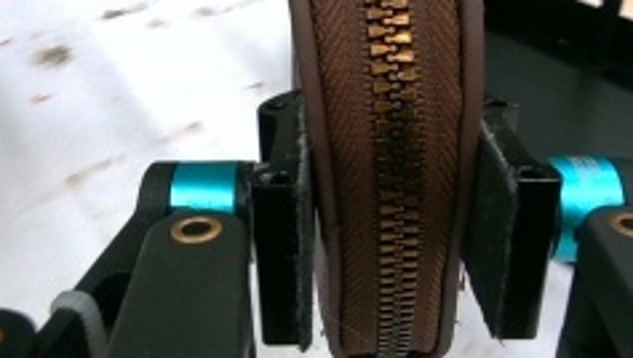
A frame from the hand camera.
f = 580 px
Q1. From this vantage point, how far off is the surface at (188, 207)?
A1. 8 cm from the camera.

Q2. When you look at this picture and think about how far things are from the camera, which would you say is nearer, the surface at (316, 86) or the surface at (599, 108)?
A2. The surface at (316, 86) is closer to the camera.

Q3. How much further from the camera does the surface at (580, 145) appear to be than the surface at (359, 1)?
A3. I'd say 21 cm.

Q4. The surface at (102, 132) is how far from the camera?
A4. It's roughly 33 cm from the lens.

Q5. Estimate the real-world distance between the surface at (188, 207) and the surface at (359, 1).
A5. Approximately 4 cm.

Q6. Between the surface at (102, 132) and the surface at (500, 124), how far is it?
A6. Around 28 cm, point to point.

